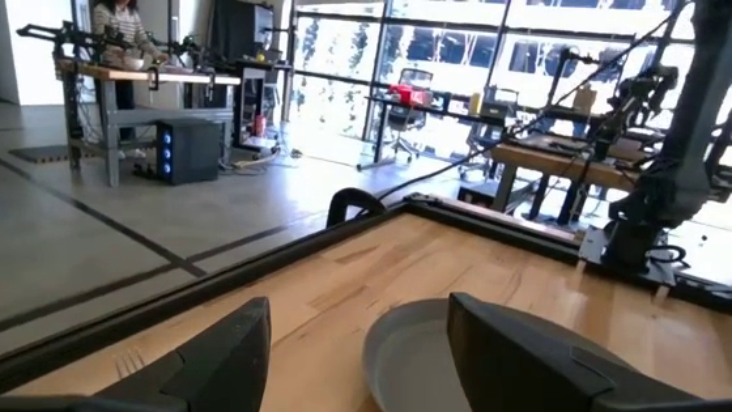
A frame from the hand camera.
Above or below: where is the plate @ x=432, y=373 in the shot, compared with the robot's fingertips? Below.
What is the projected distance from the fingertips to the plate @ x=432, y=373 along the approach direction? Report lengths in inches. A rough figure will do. 9 in.
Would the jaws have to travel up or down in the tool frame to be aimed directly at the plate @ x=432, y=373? Down.
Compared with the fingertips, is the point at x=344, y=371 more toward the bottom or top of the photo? Bottom.
